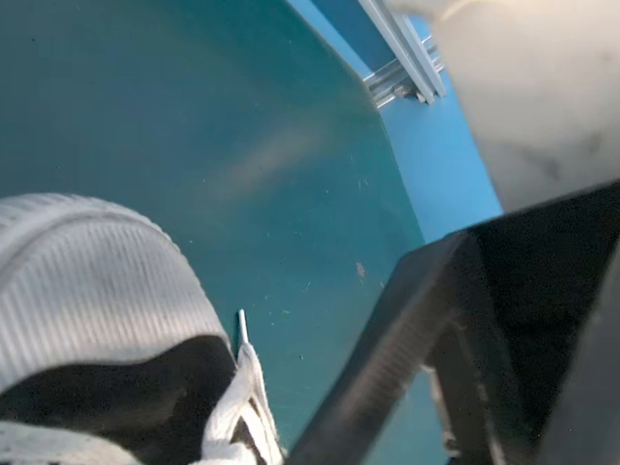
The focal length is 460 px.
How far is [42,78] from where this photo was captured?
0.620 ft

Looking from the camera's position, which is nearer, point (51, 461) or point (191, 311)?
point (51, 461)

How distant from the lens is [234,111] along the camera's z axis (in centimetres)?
29.7

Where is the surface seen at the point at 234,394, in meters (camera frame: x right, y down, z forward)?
(-0.021, 0.045, 0.136)

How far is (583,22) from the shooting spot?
0.076m

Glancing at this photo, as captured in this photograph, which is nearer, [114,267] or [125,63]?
[114,267]

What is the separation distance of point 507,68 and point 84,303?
102 millimetres

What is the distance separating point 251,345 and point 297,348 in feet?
0.127

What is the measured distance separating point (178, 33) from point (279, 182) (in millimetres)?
89

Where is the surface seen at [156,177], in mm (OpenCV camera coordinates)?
(-62, -19, 214)

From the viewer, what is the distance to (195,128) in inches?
10.03

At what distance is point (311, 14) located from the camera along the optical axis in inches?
20.53

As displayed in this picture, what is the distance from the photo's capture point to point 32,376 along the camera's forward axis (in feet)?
0.324

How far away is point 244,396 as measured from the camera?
139 millimetres

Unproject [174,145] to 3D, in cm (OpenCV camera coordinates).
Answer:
(-5.9, -3.5, 23.5)

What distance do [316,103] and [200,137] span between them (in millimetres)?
202

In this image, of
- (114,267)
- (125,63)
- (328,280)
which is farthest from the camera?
(328,280)

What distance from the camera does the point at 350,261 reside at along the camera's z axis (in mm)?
353

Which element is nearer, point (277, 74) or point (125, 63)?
point (125, 63)

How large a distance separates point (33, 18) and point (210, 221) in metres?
0.090

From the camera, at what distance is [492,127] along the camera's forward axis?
0.093 m

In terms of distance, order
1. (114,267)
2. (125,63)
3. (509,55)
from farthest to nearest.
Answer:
(125,63), (114,267), (509,55)

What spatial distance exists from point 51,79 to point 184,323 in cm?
10.9
